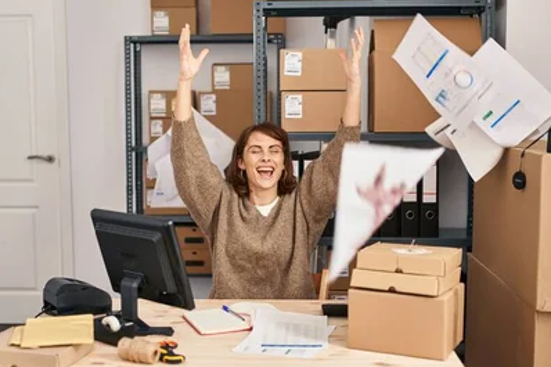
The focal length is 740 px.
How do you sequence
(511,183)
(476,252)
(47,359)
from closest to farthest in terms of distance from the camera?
(47,359)
(511,183)
(476,252)

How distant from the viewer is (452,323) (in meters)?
1.66

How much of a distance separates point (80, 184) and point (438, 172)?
246 centimetres

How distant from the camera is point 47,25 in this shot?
4442 millimetres

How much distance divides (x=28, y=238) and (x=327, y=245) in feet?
7.88

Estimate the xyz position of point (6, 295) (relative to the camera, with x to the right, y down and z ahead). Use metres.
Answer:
(-1.69, 0.70, 4.59)

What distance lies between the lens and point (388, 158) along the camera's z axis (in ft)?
9.71

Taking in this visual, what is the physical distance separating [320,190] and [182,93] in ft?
1.82

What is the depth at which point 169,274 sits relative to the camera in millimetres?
1770

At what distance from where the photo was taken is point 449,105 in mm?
2179

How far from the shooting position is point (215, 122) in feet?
13.4

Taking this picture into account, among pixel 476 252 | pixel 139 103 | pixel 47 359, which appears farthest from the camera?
pixel 139 103

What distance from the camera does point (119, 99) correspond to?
446cm

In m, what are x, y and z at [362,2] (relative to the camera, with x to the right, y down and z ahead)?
(0.33, -0.68, 2.79)

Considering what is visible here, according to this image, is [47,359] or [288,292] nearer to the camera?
[47,359]

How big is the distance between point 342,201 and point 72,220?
2.47 metres

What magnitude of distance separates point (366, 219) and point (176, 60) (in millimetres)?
2061

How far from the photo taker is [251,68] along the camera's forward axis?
406 centimetres

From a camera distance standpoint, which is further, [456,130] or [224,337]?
[456,130]

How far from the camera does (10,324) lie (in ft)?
15.0

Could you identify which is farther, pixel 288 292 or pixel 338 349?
pixel 288 292

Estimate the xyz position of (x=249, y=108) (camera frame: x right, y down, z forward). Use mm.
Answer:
(-141, -411, 4054)

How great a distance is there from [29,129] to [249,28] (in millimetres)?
1558
